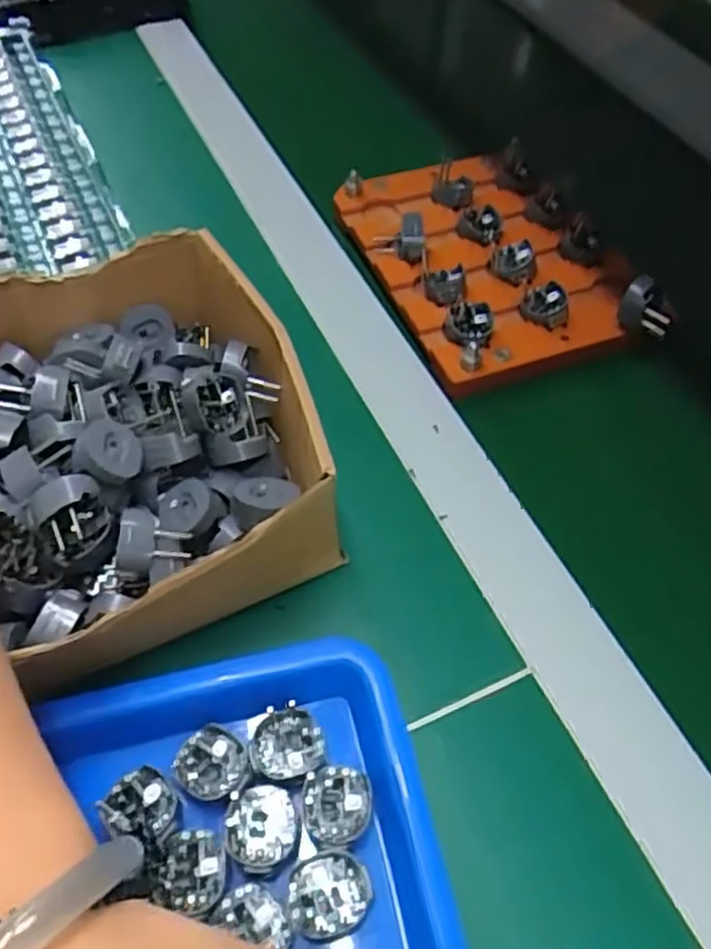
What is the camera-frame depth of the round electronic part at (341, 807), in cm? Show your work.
Opposite edges: (336, 766), (336, 847)
True size across the line of sight: about 2.9 cm
Apparent size = 847 - 766 = 81 px
Focal length: about 750 px
Distance = focal length * true size / apparent size = 750 * 2.9 / 81 = 26.9 cm
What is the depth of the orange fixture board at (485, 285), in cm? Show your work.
Opposite edges: (335, 195), (626, 338)
True size across the line of sight: about 19.6 cm
Apparent size = sqrt((626 - 335)^2 + (338 - 195)^2) = 324 px
Distance = focal length * true size / apparent size = 750 * 19.6 / 324 = 45.4 cm
